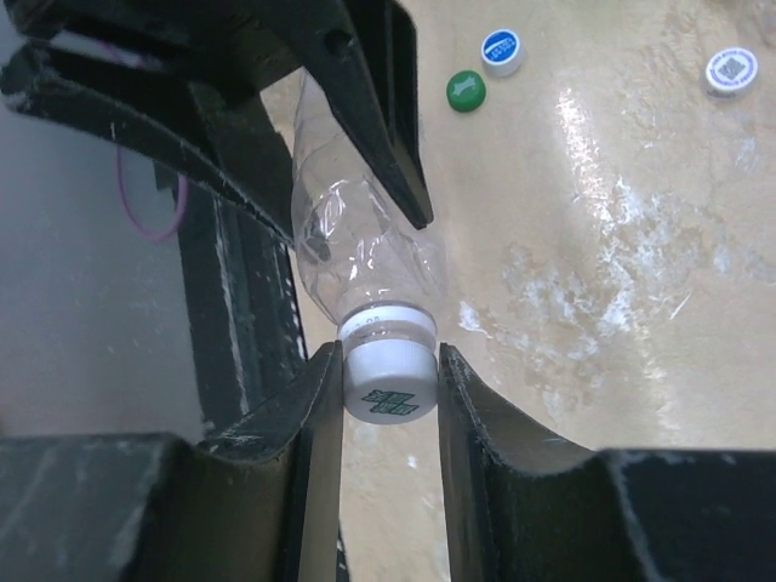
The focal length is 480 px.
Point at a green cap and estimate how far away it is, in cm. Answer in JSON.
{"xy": [467, 91], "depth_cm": 36.4}
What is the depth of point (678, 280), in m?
0.312
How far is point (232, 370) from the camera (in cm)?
41.6
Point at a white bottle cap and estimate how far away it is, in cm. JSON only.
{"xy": [502, 51], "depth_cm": 35.6}
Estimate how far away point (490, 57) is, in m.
0.358
